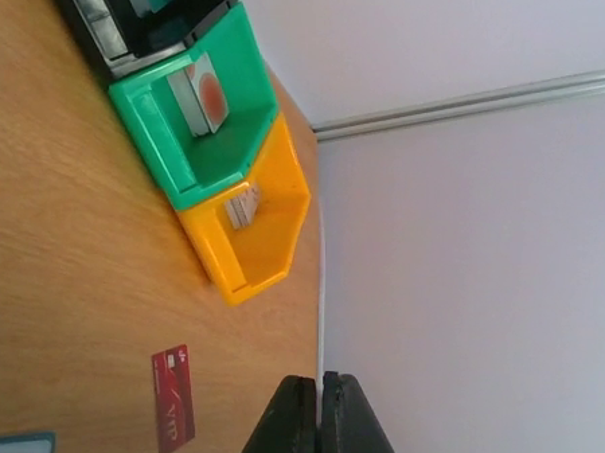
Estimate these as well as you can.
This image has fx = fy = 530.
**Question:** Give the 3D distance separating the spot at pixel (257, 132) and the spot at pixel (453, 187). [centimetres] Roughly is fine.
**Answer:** 46cm

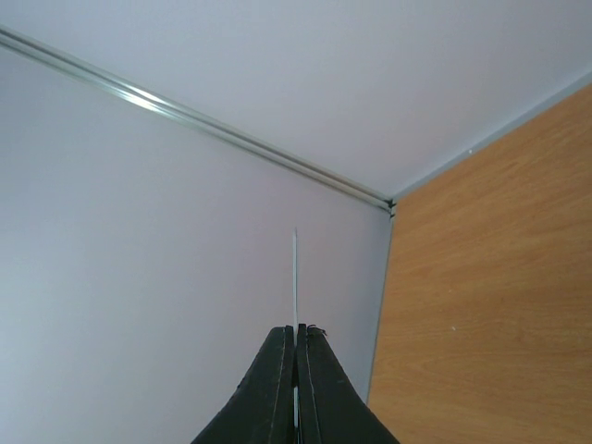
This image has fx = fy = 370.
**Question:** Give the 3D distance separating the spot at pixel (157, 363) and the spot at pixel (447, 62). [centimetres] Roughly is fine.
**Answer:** 67cm

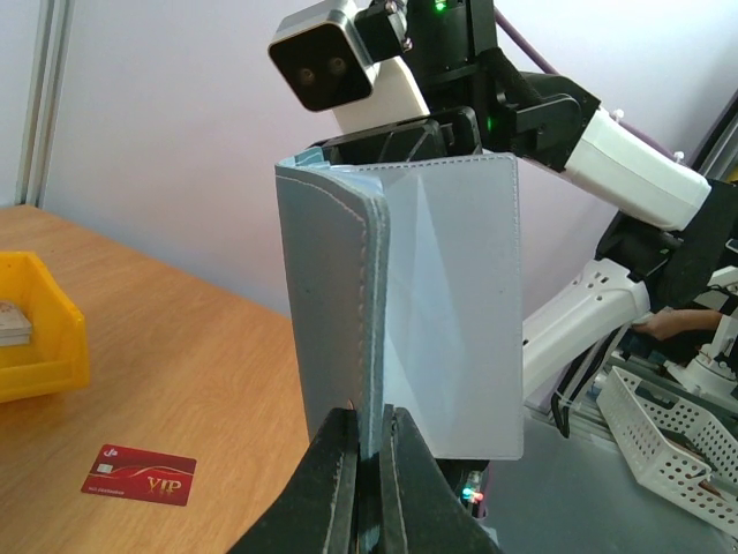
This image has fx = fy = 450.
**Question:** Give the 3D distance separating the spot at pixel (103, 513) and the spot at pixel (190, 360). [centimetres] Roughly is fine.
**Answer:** 23cm

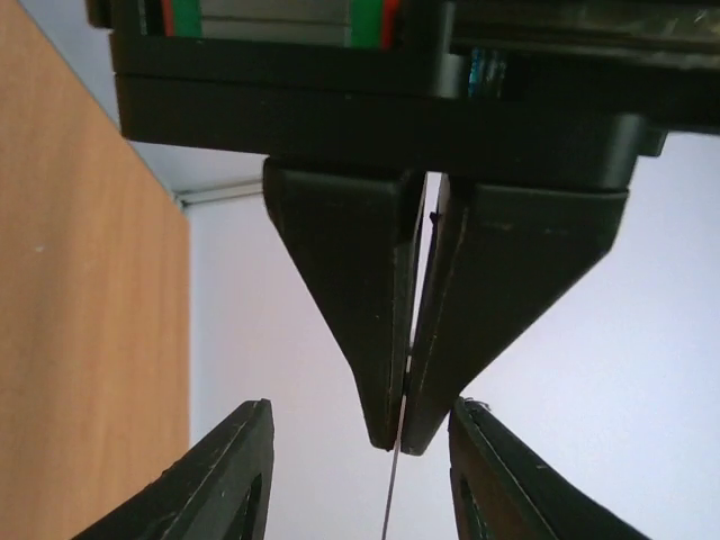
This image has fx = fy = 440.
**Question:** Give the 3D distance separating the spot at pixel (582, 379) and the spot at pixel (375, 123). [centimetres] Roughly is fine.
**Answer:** 63cm

